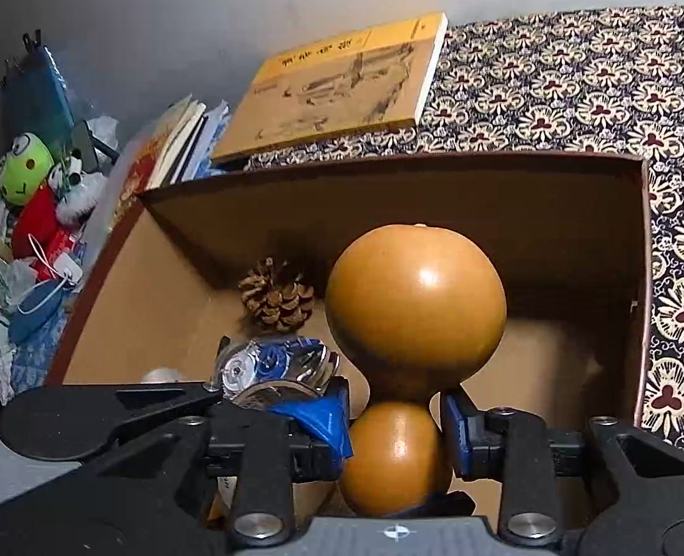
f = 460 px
When you look at this photo, can you tell me which of the two, the surface at (575,422) or the surface at (228,233), is positioned farther away from the camera that took it? the surface at (228,233)
Please identify which of the surface at (298,13) and the surface at (405,97) is nearest the camera. the surface at (405,97)
Find the distance between the surface at (386,415) and the camera. (Unit: centimetres) about 11.8 cm
Does the camera see the surface at (199,404) at a greater distance than the surface at (407,112)? no
I want to know how far the surface at (407,112) is from the surface at (405,97). (Unit: centimetres) about 2.3 cm
what's the real distance the surface at (228,233) to the surface at (298,13)
(Unit: centimetres) about 33.8 cm
how far is the surface at (575,422) from the surface at (199,404) in real life
(Unit: centimetres) about 17.7 cm
